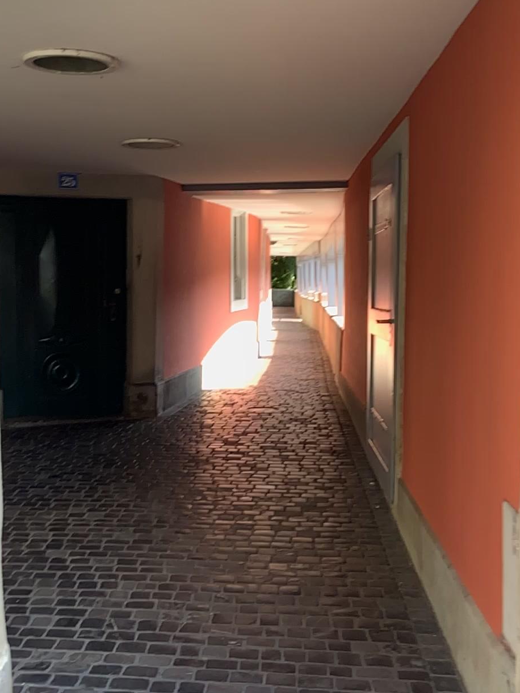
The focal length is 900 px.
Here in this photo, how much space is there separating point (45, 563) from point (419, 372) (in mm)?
1883

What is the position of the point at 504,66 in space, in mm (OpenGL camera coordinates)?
(670, 769, -2523)

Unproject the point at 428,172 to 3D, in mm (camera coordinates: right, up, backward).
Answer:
(714, 740, -3890)

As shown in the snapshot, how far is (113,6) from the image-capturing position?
2841mm

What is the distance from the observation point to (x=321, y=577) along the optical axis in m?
3.89

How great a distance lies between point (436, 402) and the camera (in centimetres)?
373

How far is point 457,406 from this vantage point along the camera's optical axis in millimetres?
3272

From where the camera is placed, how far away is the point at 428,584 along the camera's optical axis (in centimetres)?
368

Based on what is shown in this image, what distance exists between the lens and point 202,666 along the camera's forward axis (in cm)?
303

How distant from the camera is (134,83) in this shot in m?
4.04

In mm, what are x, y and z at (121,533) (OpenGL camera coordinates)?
(-676, -920, -4389)

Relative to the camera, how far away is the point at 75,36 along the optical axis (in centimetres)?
320

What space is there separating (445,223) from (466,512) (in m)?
1.17

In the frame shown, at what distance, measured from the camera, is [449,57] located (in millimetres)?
3375
